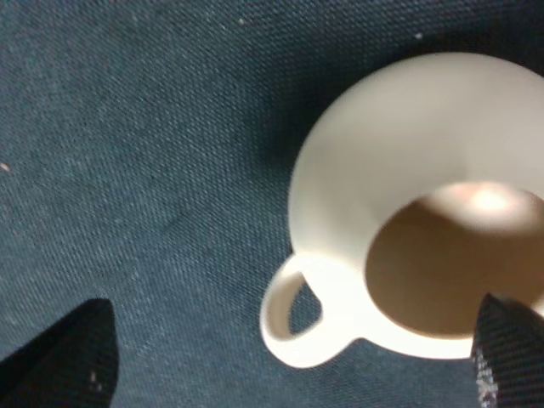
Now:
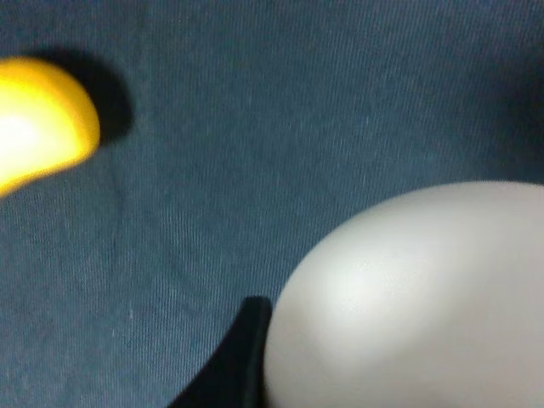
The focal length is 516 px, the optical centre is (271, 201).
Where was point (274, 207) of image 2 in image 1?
out of view
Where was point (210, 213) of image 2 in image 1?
out of view
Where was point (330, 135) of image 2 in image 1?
out of view
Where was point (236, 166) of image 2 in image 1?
out of view
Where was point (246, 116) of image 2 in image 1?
out of view
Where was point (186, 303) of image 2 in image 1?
out of view
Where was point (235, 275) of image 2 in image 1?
out of view
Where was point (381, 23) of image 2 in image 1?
out of view
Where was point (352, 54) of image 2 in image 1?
out of view
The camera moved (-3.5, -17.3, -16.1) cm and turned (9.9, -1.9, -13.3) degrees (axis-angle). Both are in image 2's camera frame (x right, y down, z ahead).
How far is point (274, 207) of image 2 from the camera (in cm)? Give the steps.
In image 1: out of view, so can't triangulate
Depth by eye ≈ 27.6 cm
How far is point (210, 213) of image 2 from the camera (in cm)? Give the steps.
In image 1: out of view, so can't triangulate
Depth by eye ≈ 28.4 cm
